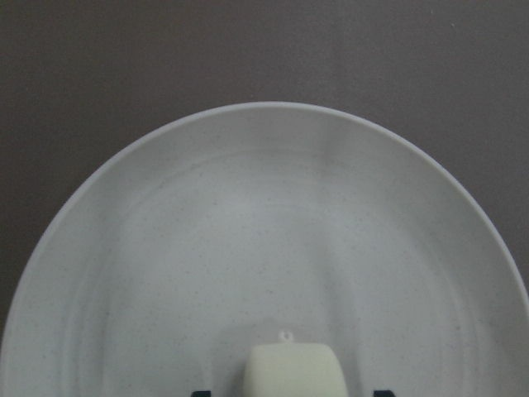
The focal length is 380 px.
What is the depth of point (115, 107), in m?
0.187
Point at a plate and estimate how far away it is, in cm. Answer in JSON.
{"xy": [250, 221], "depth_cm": 17.5}
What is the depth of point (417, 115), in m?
0.207
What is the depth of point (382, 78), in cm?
21.2
